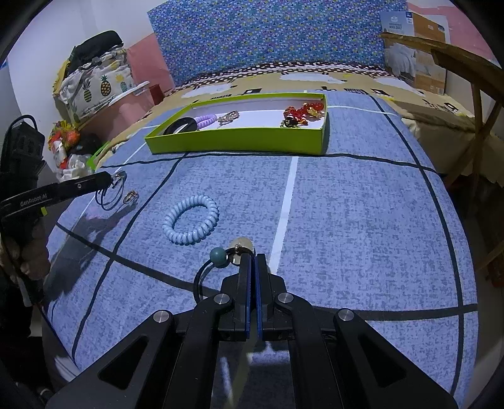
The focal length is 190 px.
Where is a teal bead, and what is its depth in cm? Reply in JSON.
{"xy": [219, 256], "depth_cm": 13.1}
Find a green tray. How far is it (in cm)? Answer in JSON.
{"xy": [239, 141], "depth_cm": 22.4}
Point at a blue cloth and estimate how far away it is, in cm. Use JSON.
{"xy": [362, 220], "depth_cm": 13.7}
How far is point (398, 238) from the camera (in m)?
0.12
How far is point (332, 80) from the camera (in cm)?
70.5
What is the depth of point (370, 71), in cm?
84.8
